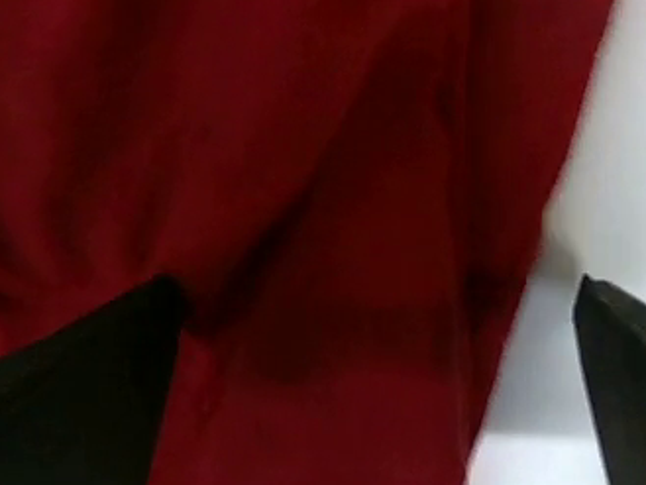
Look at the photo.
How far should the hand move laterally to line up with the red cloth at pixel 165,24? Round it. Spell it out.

three centimetres to the left

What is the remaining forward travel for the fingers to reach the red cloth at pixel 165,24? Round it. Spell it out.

two centimetres

